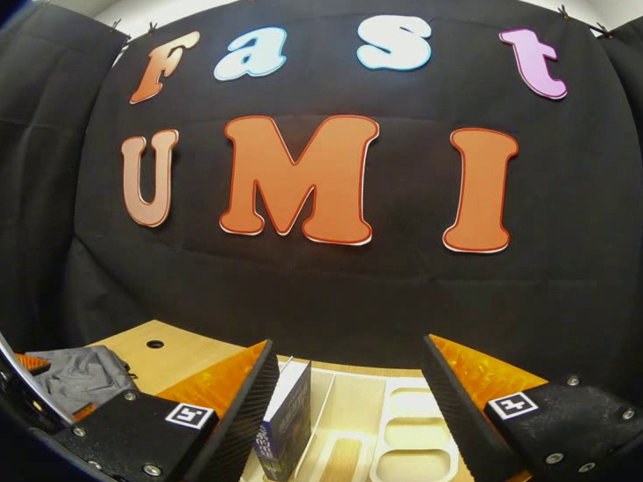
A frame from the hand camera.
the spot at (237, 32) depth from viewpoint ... 57.4 centimetres.
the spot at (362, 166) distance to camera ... 54.8 centimetres.
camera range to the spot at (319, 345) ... 69.1 centimetres.
